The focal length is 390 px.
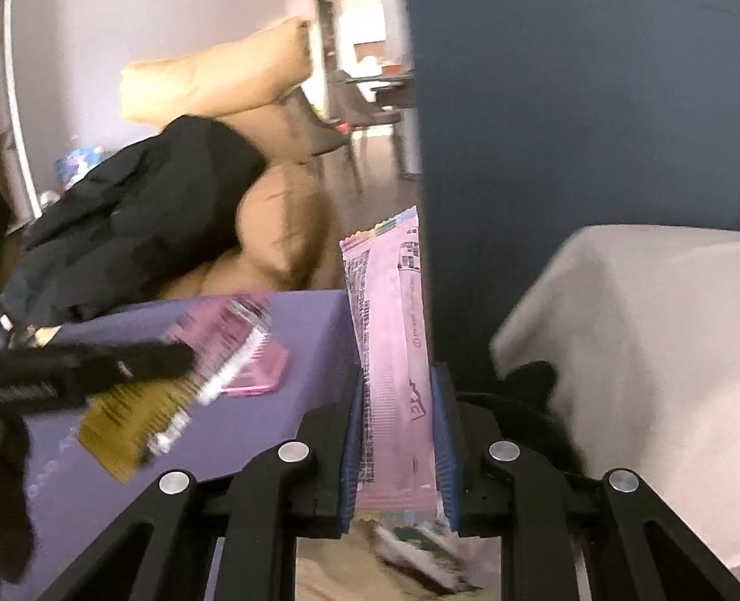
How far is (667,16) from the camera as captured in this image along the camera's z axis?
206mm

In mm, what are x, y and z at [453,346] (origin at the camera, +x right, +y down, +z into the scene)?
(103, 58, 479)

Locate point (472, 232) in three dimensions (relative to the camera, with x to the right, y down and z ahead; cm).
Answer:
(10.5, -6.9, 39.1)

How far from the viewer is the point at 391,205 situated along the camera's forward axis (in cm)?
250.6

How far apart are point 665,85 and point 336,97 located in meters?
3.259

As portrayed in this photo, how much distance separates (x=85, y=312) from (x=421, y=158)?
0.605m

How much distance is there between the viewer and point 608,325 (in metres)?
0.233

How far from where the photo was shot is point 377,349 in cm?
12.0

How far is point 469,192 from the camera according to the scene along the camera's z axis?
36.8 cm

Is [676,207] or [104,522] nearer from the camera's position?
[104,522]

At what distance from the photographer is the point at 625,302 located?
215 mm

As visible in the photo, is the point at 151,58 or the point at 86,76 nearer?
the point at 86,76

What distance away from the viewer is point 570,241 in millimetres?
348

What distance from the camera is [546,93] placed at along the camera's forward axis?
29.2cm

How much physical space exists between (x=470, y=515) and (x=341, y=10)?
529.6cm

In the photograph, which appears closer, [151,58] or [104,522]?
[104,522]

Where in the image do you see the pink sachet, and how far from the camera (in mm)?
(392, 361), 118 mm

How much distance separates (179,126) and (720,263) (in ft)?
3.491
